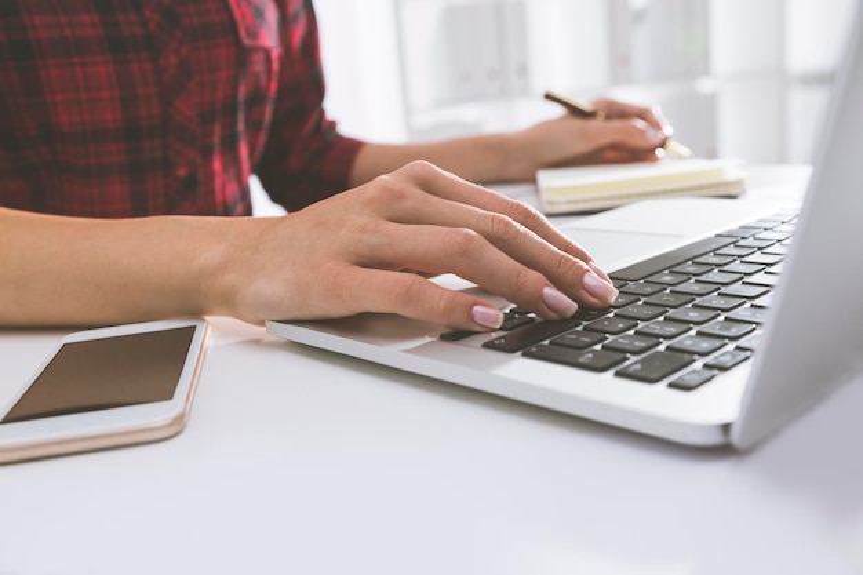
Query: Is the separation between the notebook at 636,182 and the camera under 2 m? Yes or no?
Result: yes
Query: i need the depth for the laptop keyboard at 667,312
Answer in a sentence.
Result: The estimated depth of the laptop keyboard at 667,312 from the camera is 0.531 m.
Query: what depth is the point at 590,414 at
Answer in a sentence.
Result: The distance between the lens and the point at 590,414 is 0.462 m.
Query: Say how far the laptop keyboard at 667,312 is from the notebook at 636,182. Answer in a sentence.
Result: The straight-line distance between the laptop keyboard at 667,312 and the notebook at 636,182 is 0.335 m.
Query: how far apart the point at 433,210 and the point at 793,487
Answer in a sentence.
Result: The segment joining the point at 433,210 and the point at 793,487 has a length of 0.230 m.
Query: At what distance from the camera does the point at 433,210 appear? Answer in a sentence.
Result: From the look of it, the point at 433,210 is 0.590 m from the camera.
